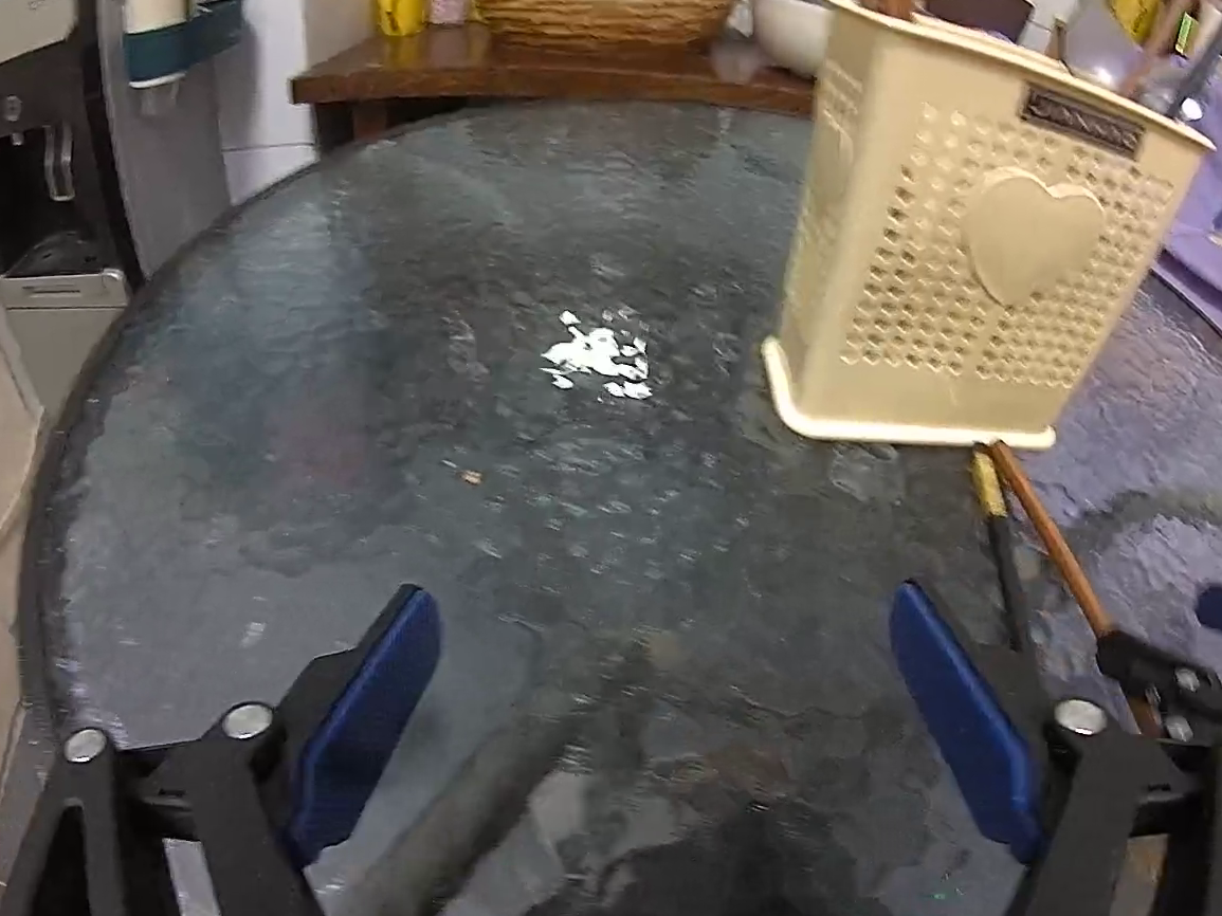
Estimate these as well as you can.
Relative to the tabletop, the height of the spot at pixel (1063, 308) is 2.9 inches.
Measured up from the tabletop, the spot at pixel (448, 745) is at 0.0 inches.
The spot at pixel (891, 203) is 4.0 inches above the tabletop.
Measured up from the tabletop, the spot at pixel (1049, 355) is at 2.1 inches.
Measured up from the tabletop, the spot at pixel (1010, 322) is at 2.6 inches.
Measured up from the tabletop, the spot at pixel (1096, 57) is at 6.5 inches.
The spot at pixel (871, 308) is 2.4 inches above the tabletop.
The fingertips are 2.2 inches off the tabletop.
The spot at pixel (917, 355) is 1.8 inches above the tabletop.
